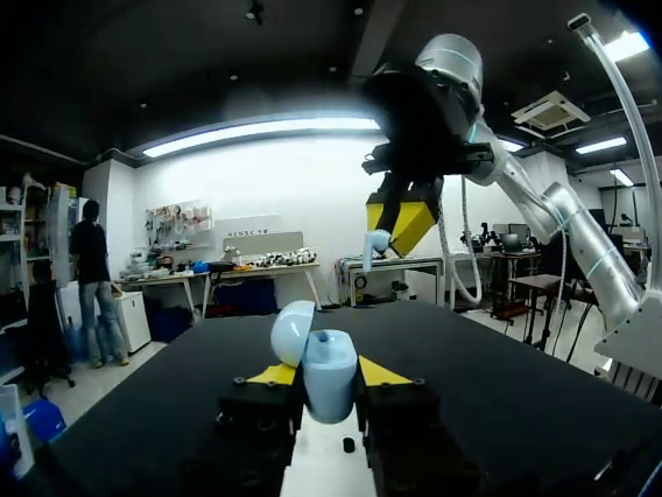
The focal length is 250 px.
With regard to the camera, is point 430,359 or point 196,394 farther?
point 430,359

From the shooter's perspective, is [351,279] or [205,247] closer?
[351,279]

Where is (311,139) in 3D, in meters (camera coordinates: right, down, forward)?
(-0.269, -1.530, 3.201)

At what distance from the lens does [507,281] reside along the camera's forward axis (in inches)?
109.59

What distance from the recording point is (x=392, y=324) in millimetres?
528

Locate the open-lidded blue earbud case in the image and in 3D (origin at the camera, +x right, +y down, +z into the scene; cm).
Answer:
[328, 376], at (-0.1, 5.1, 8.9)

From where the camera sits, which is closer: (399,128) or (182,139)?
(399,128)

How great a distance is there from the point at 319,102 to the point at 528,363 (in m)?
3.498

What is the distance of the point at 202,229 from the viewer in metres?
2.981

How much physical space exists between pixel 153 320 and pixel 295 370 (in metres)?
3.108

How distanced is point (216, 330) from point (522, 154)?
5085mm

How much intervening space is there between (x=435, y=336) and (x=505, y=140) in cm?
396.4

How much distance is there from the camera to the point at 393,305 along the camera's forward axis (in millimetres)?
696

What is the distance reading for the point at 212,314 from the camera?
2.514 meters

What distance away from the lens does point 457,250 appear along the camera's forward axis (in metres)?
3.085

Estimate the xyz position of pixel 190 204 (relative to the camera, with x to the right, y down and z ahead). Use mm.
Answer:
(-1935, -635, 2972)

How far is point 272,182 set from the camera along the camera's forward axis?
3117mm

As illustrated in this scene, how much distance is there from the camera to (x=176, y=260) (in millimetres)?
2943
